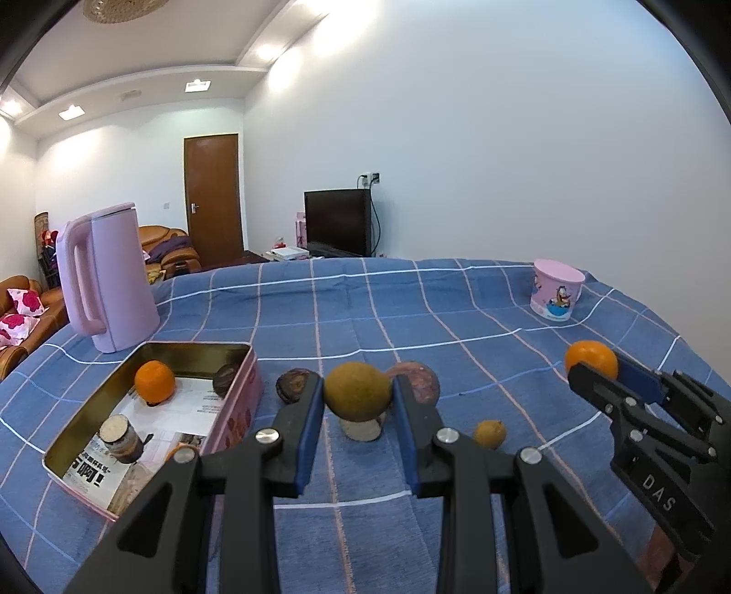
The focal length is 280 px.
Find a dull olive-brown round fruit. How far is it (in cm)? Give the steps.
Location: (356, 390)
Endpoints: (323, 392), (390, 392)
Size in pixels = 390 − 323 = 67 px
Actual size ≈ 2.7 cm
Depth = focal length × actual size ÷ size in pixels = 280 × 2.7 ÷ 67 = 11.3 cm
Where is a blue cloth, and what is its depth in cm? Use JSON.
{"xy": [463, 318], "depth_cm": 40.8}
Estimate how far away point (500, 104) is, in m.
0.892
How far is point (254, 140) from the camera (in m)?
3.142
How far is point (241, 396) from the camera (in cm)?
20.4
